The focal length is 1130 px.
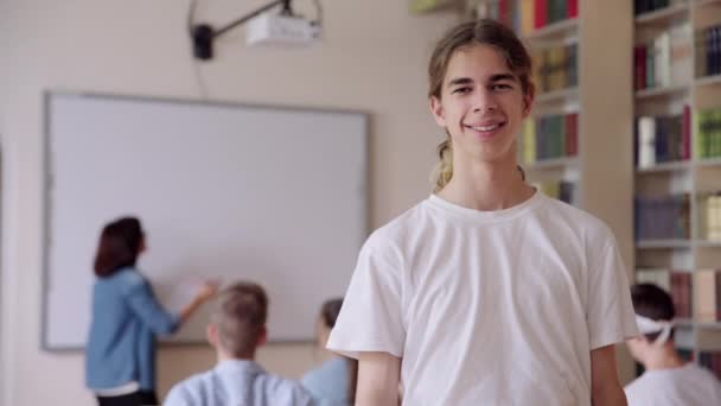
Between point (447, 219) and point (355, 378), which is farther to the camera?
point (355, 378)

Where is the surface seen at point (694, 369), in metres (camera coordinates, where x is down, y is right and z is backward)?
(0.51, 1.03, -3.47)

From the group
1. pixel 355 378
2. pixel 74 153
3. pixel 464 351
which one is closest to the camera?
pixel 464 351

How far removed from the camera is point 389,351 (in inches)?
61.3

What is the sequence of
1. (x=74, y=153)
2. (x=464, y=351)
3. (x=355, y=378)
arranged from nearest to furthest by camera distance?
(x=464, y=351) < (x=355, y=378) < (x=74, y=153)

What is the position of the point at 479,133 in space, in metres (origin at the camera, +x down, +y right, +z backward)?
(-0.10, 0.17, -1.57)

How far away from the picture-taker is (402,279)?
5.12 feet

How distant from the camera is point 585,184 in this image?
5.68 meters

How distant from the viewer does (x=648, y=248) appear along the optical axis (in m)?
6.00

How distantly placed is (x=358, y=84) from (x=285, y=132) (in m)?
0.56

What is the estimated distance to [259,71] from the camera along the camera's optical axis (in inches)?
248

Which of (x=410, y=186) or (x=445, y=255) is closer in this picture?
(x=445, y=255)

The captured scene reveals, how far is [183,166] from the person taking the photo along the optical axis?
237 inches

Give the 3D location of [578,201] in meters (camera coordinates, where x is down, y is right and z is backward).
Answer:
(-0.01, 1.12, -5.77)

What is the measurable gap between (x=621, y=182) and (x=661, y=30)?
854 millimetres

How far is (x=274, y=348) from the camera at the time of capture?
6297 mm

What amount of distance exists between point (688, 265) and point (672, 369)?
2.54 metres

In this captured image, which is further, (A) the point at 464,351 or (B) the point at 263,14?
(B) the point at 263,14

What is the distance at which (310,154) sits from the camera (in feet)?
20.9

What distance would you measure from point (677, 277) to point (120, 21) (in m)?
3.17

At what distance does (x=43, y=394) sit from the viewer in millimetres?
5734

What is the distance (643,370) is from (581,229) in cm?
454

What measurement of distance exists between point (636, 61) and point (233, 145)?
7.20 feet
